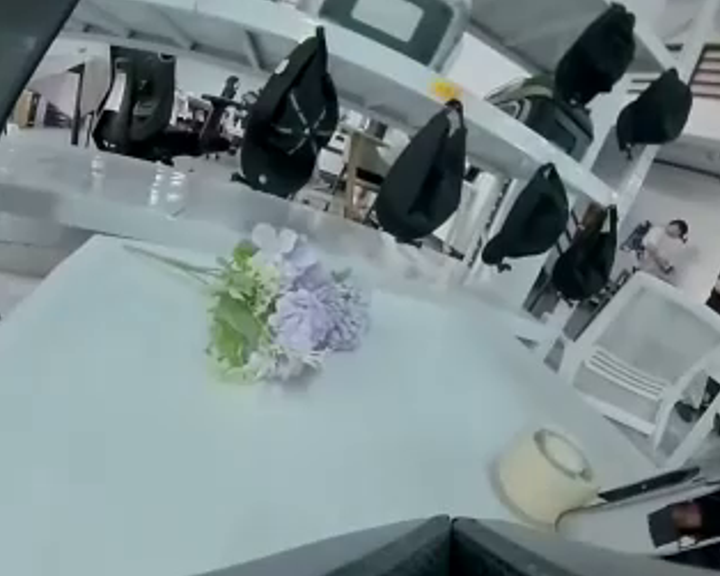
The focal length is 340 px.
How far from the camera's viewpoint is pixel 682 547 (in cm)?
9.0

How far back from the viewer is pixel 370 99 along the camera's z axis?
36.40 inches

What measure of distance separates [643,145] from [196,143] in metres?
1.710

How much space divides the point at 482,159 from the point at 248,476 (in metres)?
1.206

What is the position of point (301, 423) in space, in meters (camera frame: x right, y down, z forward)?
(-0.043, 0.092, 0.233)

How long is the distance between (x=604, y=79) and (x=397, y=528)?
859 mm

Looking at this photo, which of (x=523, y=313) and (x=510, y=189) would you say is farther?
(x=510, y=189)

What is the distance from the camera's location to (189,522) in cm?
14.3

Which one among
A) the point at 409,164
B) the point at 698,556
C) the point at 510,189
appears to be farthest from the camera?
the point at 510,189

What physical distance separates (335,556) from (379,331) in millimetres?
342

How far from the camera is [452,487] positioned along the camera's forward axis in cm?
20.5

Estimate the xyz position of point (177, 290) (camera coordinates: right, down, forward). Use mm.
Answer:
(-188, -2, 356)

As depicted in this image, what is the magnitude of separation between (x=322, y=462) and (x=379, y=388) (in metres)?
0.107

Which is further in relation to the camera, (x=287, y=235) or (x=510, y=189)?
(x=510, y=189)

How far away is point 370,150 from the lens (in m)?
2.608

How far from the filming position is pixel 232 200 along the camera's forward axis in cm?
91.5

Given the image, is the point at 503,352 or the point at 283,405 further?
the point at 503,352

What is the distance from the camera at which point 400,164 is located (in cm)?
61.4

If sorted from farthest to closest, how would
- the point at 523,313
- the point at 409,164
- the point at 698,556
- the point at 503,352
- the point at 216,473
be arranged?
the point at 523,313, the point at 409,164, the point at 503,352, the point at 216,473, the point at 698,556

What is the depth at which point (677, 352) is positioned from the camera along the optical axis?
2.621 feet

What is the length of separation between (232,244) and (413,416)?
503 millimetres

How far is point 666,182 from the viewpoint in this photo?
3.401 meters

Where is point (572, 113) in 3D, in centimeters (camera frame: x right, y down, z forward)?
(57.2, -53.1, 84.9)
